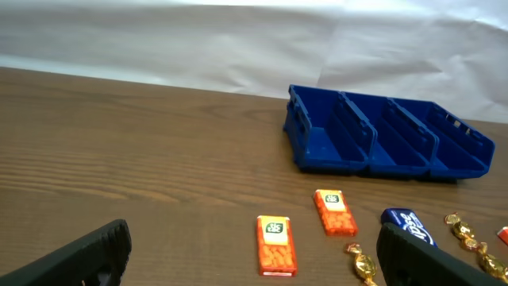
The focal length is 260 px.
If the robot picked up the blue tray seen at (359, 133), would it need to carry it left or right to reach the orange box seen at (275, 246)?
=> left
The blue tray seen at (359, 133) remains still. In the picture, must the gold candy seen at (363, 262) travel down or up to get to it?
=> up
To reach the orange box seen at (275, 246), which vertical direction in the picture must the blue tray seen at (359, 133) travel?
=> down
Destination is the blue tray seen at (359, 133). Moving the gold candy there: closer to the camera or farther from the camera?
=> farther
